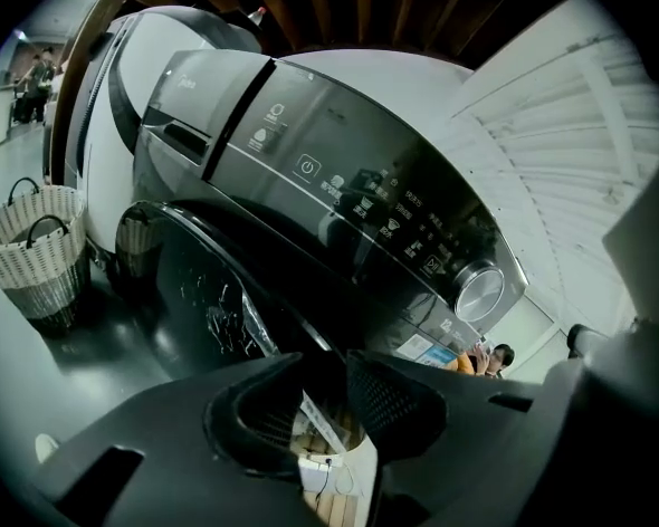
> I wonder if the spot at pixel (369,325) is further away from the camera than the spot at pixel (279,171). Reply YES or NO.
YES
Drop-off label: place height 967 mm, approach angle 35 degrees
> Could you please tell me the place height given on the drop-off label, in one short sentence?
The place height is 967 mm.
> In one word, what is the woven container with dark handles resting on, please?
Floor
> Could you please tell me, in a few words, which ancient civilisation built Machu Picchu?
The Inca civilisation
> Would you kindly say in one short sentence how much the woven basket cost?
I can't tell the basket's price from the photo.
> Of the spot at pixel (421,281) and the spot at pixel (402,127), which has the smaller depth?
the spot at pixel (402,127)
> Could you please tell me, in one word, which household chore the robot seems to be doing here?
Laundry
